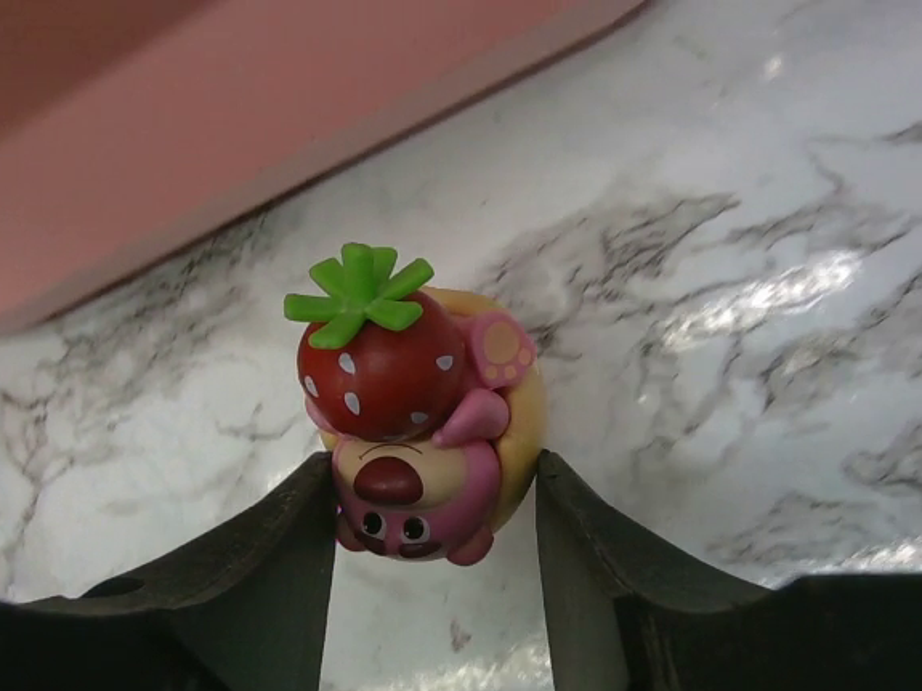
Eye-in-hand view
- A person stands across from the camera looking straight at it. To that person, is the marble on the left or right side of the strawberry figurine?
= left
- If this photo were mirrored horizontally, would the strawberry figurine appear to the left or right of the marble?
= right
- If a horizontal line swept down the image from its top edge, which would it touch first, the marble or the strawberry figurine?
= the marble
